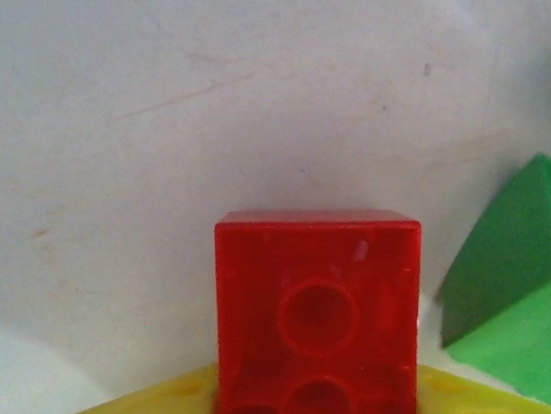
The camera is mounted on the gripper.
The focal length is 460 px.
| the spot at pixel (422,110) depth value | 8.9cm |
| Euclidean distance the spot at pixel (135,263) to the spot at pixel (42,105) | 3.4cm |
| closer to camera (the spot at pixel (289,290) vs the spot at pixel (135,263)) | the spot at pixel (289,290) |
